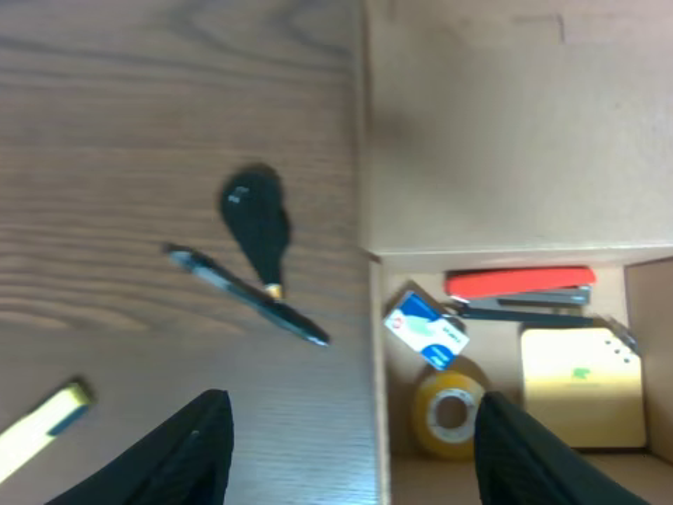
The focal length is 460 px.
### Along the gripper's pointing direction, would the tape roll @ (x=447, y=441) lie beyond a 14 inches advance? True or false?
False

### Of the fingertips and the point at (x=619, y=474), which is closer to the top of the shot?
The fingertips

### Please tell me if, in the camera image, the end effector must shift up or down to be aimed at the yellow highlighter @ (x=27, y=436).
down

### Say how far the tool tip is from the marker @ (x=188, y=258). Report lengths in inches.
10.8

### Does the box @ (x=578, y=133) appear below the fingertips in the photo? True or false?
False

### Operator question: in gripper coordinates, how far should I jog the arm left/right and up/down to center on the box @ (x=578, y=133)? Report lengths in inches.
4.8 to the right, 0.9 up

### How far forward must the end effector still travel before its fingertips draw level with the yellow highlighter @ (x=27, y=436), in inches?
6.3

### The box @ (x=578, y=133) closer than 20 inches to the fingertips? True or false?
True

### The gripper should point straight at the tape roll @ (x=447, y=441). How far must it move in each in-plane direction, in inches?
2.6 to the right, 7.0 down

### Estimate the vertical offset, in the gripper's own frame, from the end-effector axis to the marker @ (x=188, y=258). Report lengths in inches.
3.2 down

